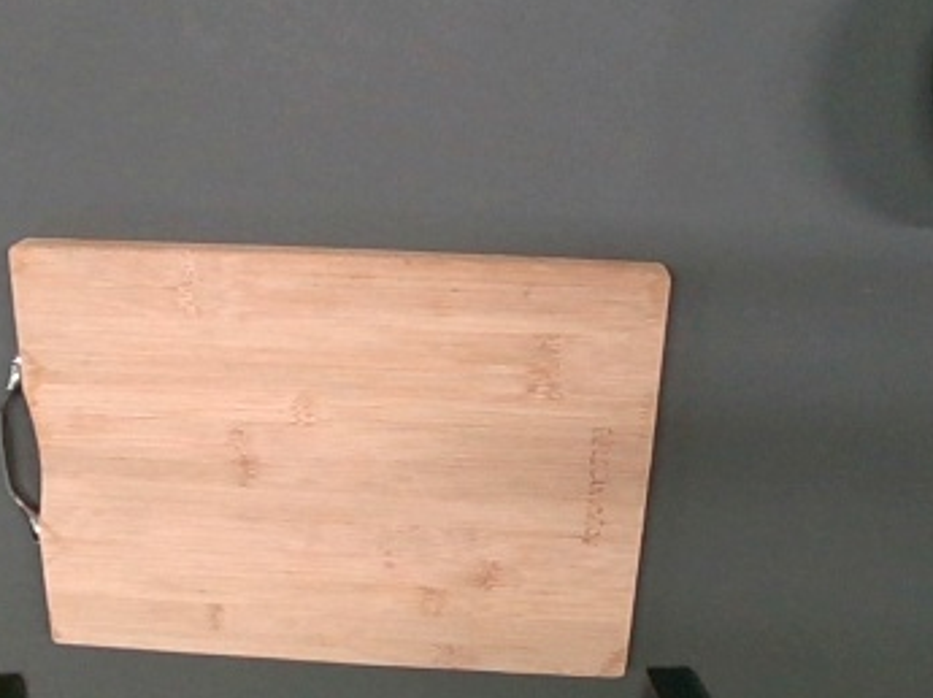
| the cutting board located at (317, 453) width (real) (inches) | 12.8 |
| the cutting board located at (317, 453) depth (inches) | 21.9 |
